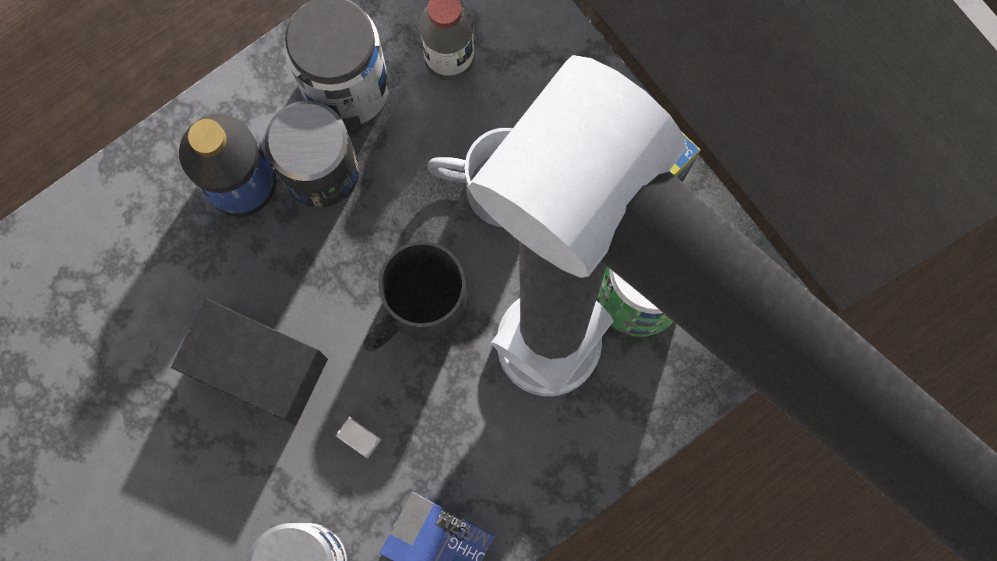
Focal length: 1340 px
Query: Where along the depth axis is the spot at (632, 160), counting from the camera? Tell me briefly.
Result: The depth of the spot at (632, 160) is 0.63 meters.
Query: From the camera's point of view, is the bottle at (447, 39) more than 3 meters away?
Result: nope
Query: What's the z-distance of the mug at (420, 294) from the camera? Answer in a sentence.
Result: The range from the camera to the mug at (420, 294) is 1.27 meters.
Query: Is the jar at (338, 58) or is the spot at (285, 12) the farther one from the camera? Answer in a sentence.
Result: As for the jar at (338, 58) and the spot at (285, 12), the farther away is the spot at (285, 12).
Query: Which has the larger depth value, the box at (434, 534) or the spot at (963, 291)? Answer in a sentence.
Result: Of the box at (434, 534) and the spot at (963, 291), the one with the larger depth is the spot at (963, 291).
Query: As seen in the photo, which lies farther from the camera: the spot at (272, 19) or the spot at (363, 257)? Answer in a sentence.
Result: For the spot at (272, 19) versus the spot at (363, 257), the deeper object is the spot at (272, 19).
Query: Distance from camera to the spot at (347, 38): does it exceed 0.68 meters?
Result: yep
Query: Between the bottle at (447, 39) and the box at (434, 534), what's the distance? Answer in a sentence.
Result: The distance separating the bottle at (447, 39) and the box at (434, 534) is roughly 0.45 meters.
